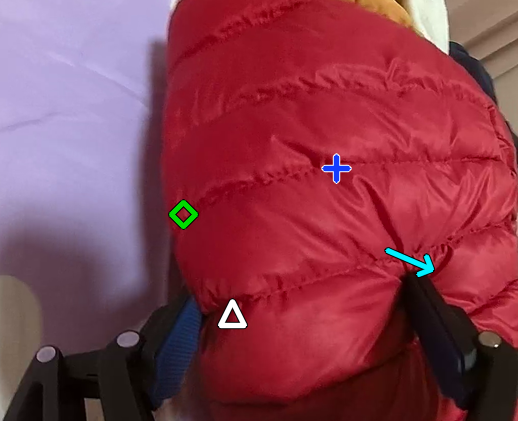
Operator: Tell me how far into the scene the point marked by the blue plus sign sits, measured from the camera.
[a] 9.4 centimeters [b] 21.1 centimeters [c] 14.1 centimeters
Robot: a
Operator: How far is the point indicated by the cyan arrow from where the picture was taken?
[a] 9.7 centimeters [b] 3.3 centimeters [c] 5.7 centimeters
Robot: a
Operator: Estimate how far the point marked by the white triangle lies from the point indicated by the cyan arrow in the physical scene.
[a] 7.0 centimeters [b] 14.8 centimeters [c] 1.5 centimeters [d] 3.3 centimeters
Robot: a
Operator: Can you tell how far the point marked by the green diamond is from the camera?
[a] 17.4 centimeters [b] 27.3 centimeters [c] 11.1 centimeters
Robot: c
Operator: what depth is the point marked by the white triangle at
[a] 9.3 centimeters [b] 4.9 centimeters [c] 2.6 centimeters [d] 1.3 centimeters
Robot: a
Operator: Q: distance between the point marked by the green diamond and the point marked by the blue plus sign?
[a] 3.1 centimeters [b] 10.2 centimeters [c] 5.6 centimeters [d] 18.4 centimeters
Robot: c
